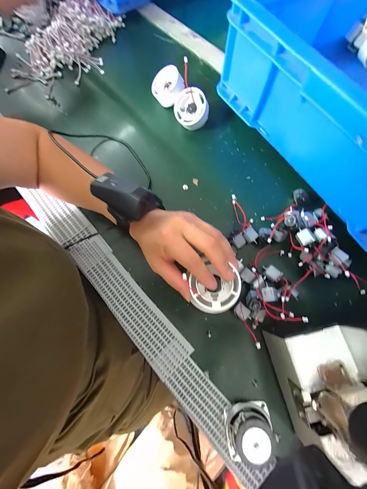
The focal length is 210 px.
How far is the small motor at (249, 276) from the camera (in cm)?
28.4
